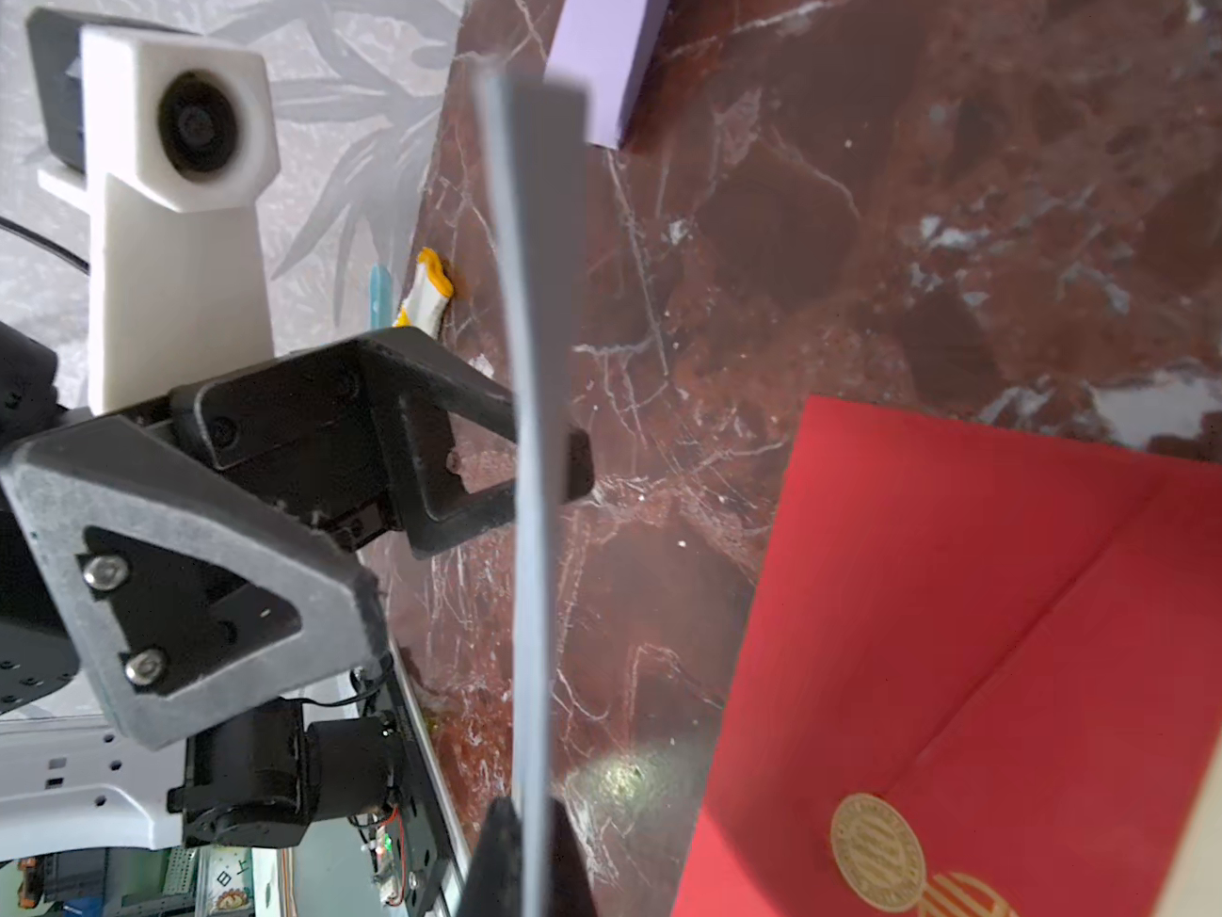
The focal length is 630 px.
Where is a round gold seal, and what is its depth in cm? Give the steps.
Location: (876, 847)
Opposite edges: (840, 871), (915, 834)
Size in the image = sqrt((915 - 840)^2 + (871 - 834)^2) = 84 px
True size: about 2.4 cm
Depth = focal length * true size / size in the image = 630 * 2.4 / 84 = 18.0 cm
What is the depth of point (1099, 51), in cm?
14.9
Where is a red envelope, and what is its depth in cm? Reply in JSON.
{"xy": [1015, 592], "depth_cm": 15.1}
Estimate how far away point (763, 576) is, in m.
0.21
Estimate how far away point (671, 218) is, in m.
0.28
